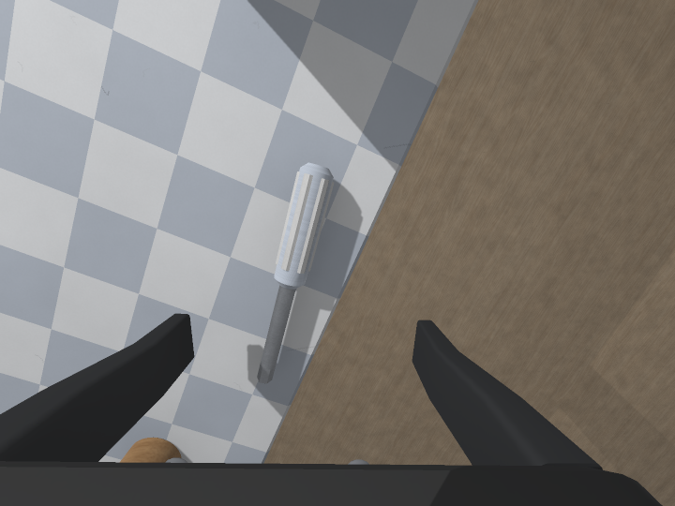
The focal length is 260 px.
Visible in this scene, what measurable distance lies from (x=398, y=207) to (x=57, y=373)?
0.946 m

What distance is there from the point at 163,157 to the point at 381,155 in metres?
0.104

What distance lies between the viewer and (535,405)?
1218 mm

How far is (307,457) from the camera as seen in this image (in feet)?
4.096

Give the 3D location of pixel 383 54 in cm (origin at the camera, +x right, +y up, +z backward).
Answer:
(2.1, 8.9, -11.8)

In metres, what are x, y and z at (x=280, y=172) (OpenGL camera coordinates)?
(-0.028, 0.039, -0.129)

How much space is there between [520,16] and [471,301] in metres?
0.985

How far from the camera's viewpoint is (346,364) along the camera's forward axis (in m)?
1.134

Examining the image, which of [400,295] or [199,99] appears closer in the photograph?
[199,99]

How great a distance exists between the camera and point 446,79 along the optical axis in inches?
34.79

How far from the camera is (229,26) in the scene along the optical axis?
114 millimetres

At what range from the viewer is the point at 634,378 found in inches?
47.22

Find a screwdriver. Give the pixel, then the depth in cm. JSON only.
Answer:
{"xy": [295, 253], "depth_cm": 12.2}

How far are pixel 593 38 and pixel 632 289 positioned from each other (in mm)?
958

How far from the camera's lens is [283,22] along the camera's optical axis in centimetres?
11.4

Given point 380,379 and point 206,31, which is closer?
point 206,31

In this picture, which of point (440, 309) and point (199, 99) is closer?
point (199, 99)

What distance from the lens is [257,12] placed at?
0.113 metres
